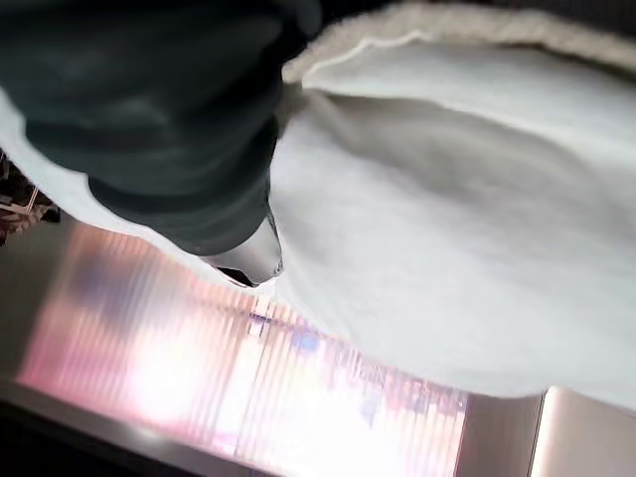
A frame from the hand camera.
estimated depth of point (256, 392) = 160.5 cm
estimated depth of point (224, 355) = 162.2 cm
